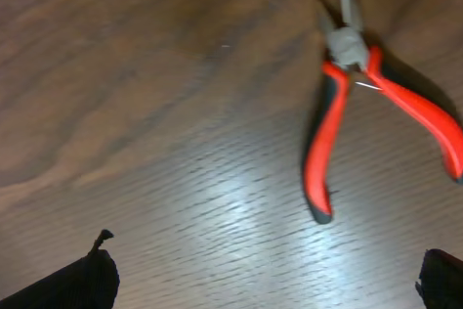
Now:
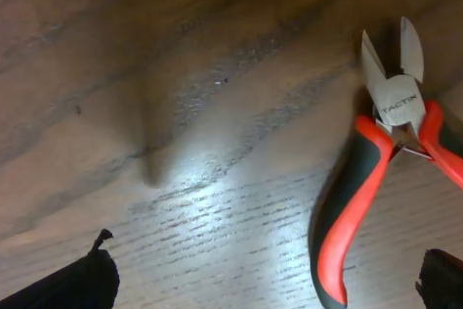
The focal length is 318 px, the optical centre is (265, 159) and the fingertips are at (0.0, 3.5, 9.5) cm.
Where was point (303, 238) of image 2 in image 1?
[296, 167]
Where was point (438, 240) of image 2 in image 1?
[402, 164]
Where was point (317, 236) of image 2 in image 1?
[304, 160]
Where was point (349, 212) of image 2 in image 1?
[322, 135]
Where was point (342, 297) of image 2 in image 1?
[326, 208]
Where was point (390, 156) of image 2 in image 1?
[348, 89]
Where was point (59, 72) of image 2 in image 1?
[121, 47]
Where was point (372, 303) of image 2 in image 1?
[359, 224]
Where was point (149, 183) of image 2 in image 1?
[181, 125]
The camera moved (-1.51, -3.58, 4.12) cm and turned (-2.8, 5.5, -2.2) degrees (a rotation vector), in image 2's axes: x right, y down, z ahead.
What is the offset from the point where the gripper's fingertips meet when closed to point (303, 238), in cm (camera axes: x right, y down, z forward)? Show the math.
Match in image 1: (296, 167)
Lens distortion: small
Corrected for the turn = (296, 167) rotated by (2.8, -5.5, 2.2) degrees = (265, 152)
Shift in y = 152 − 238 = -86 px
Pixels from centre = 152 − 159 = -7 px
Depth = (focal length × move down − pixels from centre × move ahead) ÷ shift = (318 × (-3.58) − (-7) × 4.12) ÷ (-86) = (-1138.44 − (-28.84)) ÷ (-86) = -1109.6 ÷ (-86) = 12.9 cm
Right of the camera = (x − centre x) × depth ÷ focal length = (303 − 265) × 12.9 ÷ 318 = 1.5 cm
Down from the camera = (y − centre y) × depth ÷ focal length = (238 − 159) × 12.9 ÷ 318 = 3.2 cm
Offset = (right, down, depth) − fingertips = (1.5, 3.2, 12.9) − (0.0, 3.5, 9.5) = (1.5, -0.3, 3.4) cm
Would the fingertips close on that exact spot? no
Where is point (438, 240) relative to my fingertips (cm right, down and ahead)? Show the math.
Match in image 1: (402, 164)
Lens distortion: small
Corrected for the turn = (402, 164) rotated by (2.8, -5.5, 2.2) degrees = (367, 153)
Shift in y = 153 − 240 = -87 px
Pixels from centre = 153 − 159 = -6 px
Depth = (focal length × move down − pixels from centre × move ahead) ÷ shift = (318 × (-3.58) − (-6) × 4.12) ÷ (-87) = (-1138.44 − (-24.72)) ÷ (-87) = -1113.72 ÷ (-87) = 12.8 cm
Right of the camera = (x − centre x) × depth ÷ focal length = (438 − 265) × 12.8 ÷ 318 = 7.0 cm
Down from the camera = (y − centre y) × depth ÷ focal length = (240 − 159) × 12.8 ÷ 318 = 3.3 cm
Offset = (right, down, depth) − fingertips = (7.0, 3.3, 12.8) − (0.0, 3.5, 9.5) = (7.0, -0.2, 3.3) cm
Would the fingertips close on that exact spot? no
